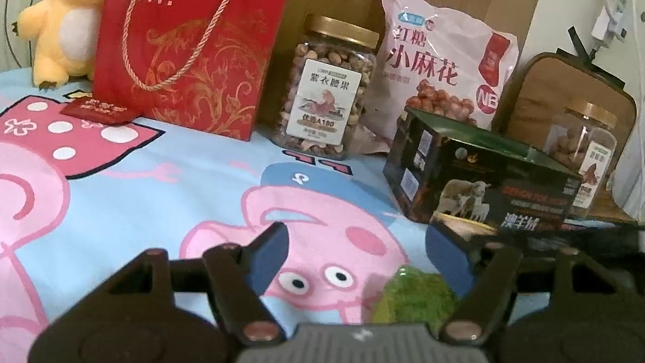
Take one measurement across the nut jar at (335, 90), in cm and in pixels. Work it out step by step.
Physical size ≈ 8.6 cm
Edges: (289, 77), (363, 98)
Size in the image = √((363 − 289)² + (98 − 77)²) = 77 px
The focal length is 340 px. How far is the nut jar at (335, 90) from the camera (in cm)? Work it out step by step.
Depth = focal length × physical size / size in the image = 340 × 8.6 / 77 = 38.0 cm
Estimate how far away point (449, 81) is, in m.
0.434
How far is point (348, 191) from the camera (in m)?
0.326
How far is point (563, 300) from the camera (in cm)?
6.1
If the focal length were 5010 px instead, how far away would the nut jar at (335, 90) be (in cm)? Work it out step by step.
Depth = focal length × physical size / size in the image = 5010 × 8.6 / 77 = 559.6 cm
